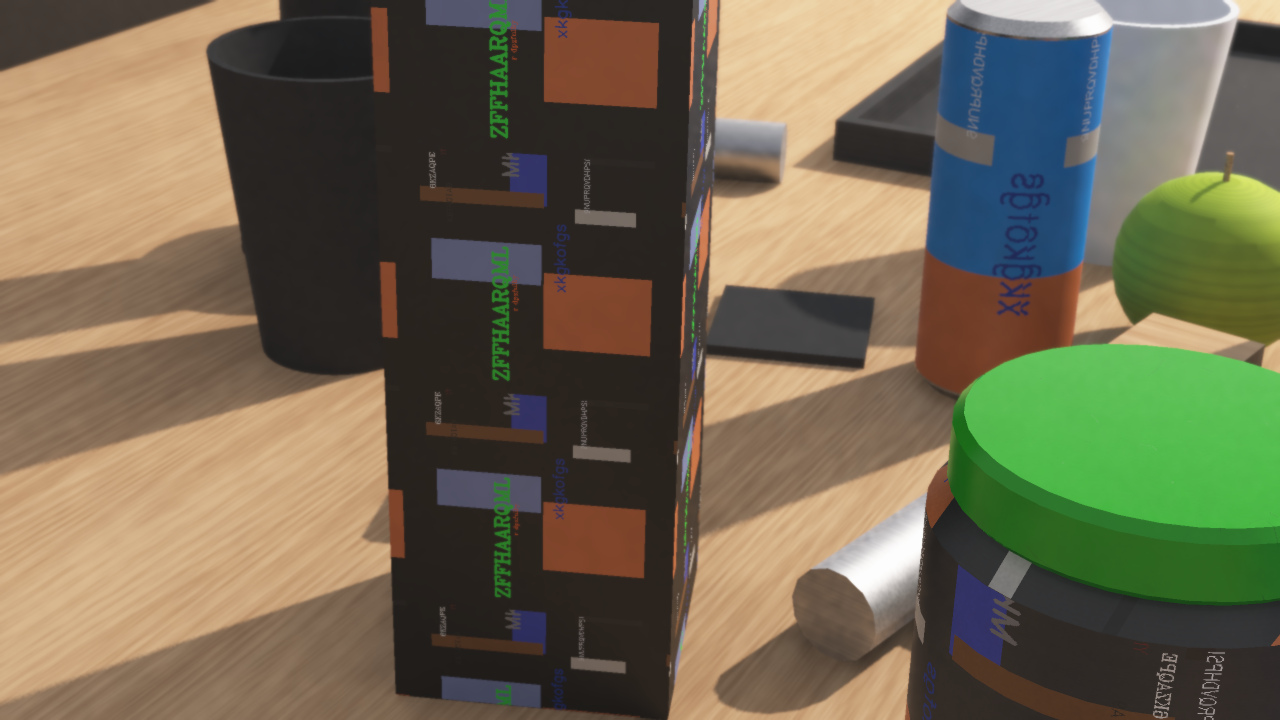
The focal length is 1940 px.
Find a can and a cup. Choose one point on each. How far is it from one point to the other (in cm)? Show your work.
Can: pixel (1009, 183), depth: about 62.2 cm
Cup: pixel (305, 185), depth: about 63.4 cm
Gap in the image plane: about 22.8 cm
Depth gap = 63.4 - 62.2 = 1.2 cm
Straight-line distance = sqrt(gap in the image plane^2 + depth gap^2) = sqrt(22.8^2 + 1.2^2) = 22.8 cm
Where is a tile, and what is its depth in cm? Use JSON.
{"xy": [791, 326], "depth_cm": 70.8}
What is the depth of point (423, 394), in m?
0.460
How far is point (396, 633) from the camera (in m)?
0.489
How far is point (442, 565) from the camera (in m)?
0.479
